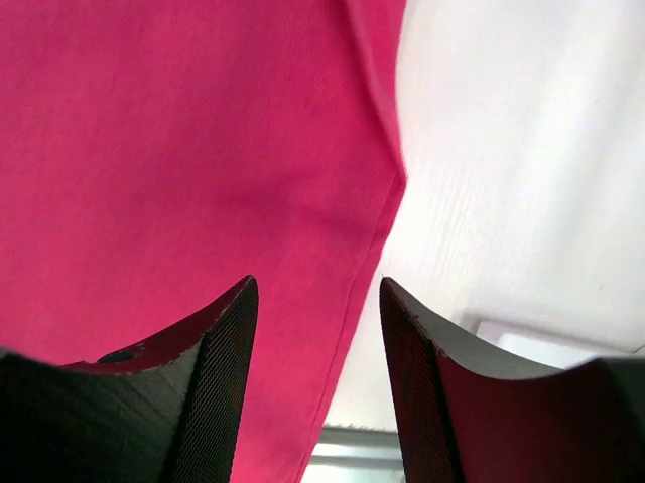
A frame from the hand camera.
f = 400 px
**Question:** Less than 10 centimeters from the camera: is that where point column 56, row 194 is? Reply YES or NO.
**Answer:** NO

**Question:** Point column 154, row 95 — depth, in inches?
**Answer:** That's 8.0 inches.

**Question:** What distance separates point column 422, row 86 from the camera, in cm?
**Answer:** Maybe 22.7 centimeters.

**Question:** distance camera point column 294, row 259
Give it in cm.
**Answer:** Roughly 23.8 centimeters from the viewpoint.

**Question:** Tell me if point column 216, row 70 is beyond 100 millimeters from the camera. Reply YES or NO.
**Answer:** YES

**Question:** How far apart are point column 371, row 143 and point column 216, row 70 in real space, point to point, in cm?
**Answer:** My estimate is 9.2 centimeters.

